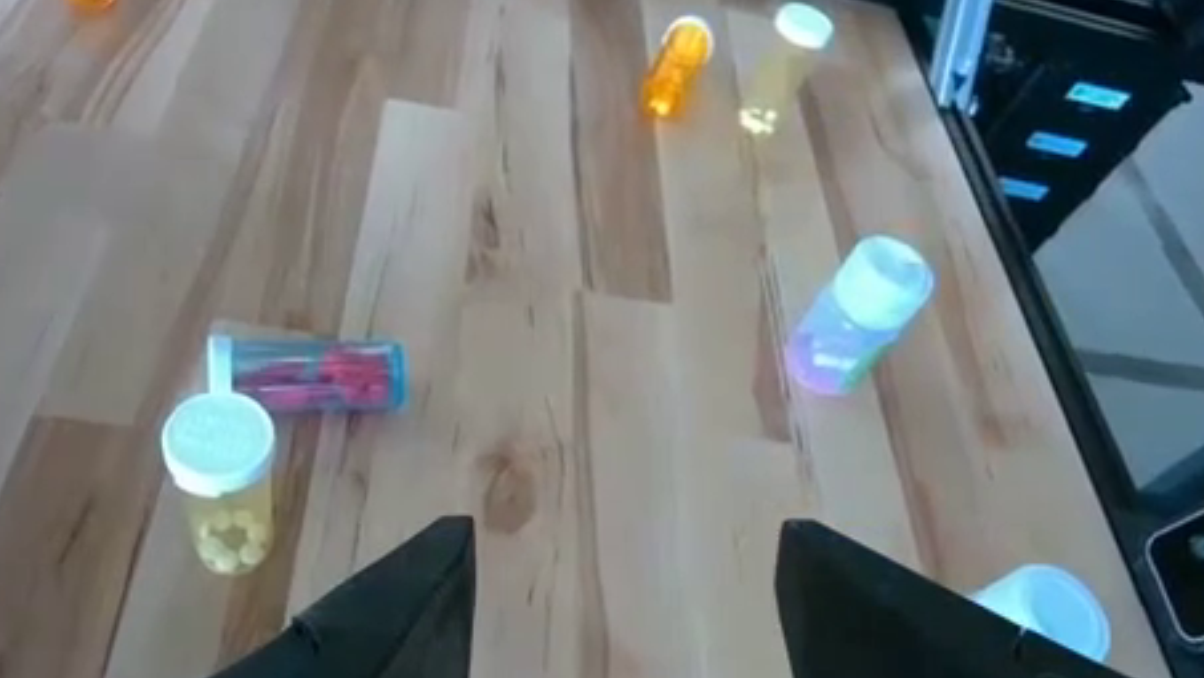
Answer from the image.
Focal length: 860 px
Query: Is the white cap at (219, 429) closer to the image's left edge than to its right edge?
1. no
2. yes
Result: 2. yes
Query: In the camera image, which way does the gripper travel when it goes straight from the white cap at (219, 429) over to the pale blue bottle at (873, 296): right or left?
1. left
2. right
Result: 2. right
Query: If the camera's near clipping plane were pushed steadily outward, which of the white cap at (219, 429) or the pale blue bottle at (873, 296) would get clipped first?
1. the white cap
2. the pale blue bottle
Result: 1. the white cap
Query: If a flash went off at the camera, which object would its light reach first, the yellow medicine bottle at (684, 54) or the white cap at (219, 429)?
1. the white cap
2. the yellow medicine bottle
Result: 1. the white cap
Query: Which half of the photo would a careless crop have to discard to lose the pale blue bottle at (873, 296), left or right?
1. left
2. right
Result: 2. right
